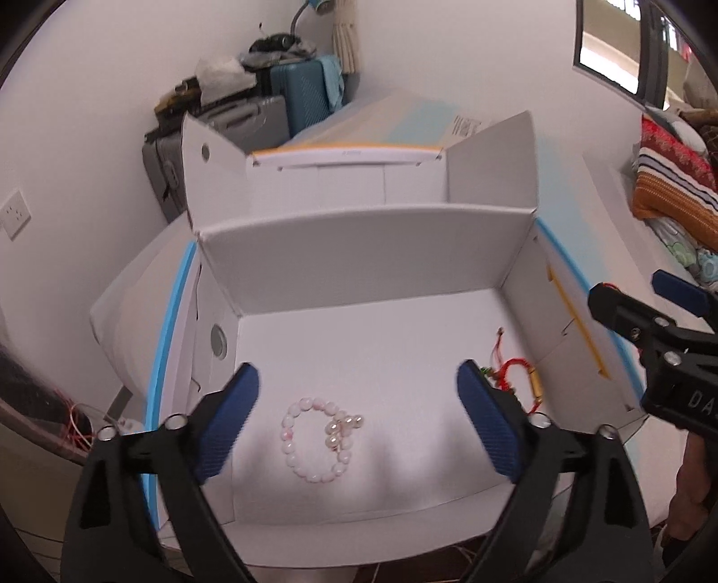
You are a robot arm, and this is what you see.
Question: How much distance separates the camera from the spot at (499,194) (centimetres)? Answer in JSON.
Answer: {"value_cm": 29.5}

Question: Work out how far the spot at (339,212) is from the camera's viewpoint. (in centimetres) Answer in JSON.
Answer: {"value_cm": 21.5}

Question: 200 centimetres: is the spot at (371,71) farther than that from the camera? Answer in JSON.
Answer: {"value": false}

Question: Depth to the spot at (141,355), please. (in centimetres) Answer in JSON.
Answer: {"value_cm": 27.0}

